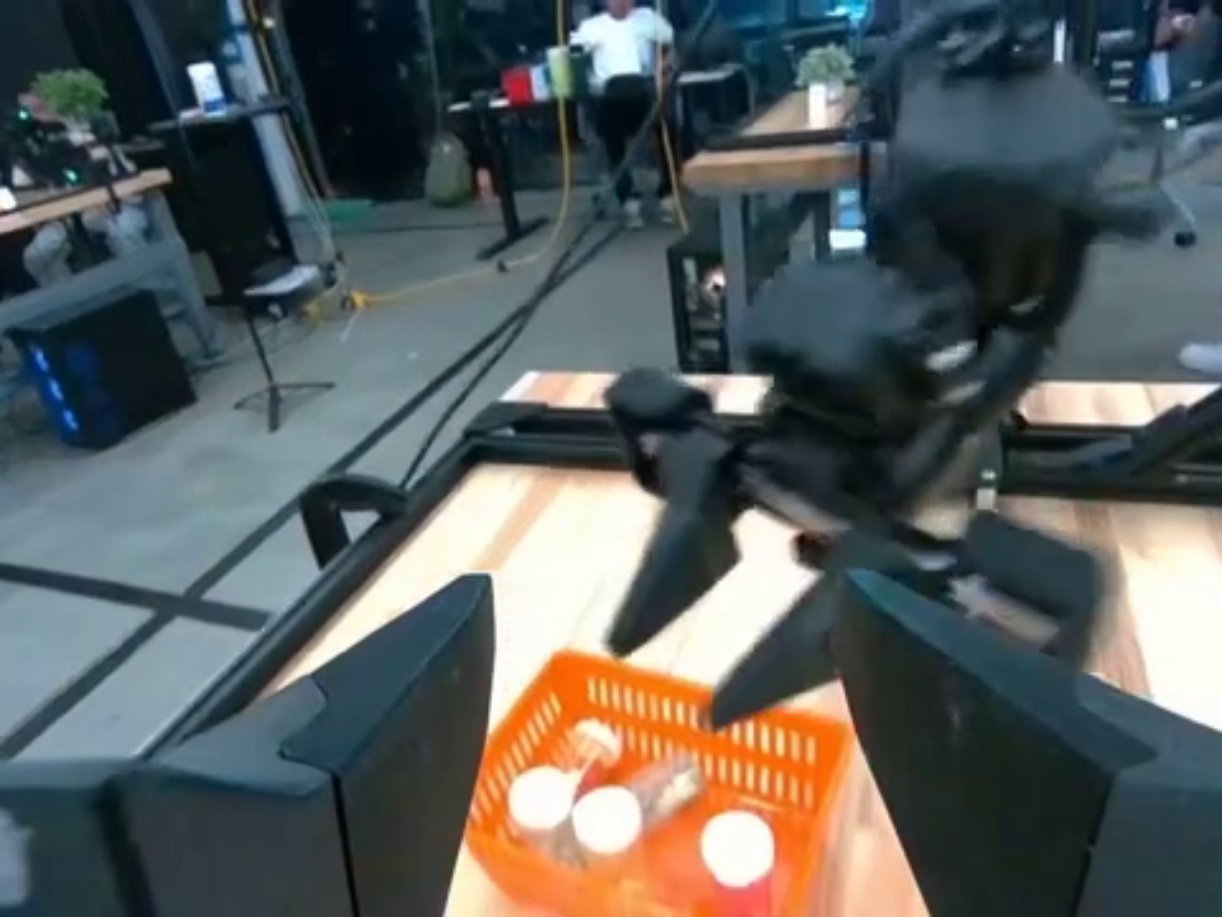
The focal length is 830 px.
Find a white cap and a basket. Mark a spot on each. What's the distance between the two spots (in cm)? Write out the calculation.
White cap: at (734, 844), depth ≈ 30.5 cm
Basket: at (775, 762), depth ≈ 37.7 cm
Difference in the image plane ≈ 3.1 cm
Depth difference = 37.7 - 30.5 = 7.2 cm
Total distance = √(difference in the image plane² + depth difference²) = √(3.1² + 7.2²) = 7.8 cm
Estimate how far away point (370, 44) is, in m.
4.909
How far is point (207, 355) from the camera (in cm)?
364.9
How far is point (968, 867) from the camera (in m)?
0.075
